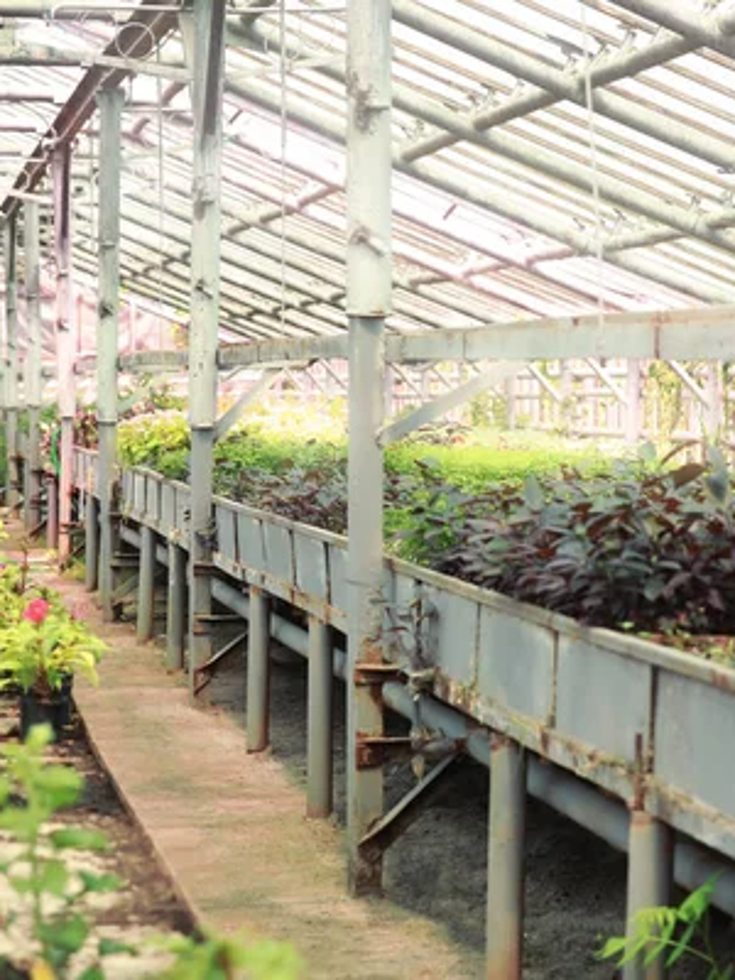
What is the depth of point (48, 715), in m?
8.43
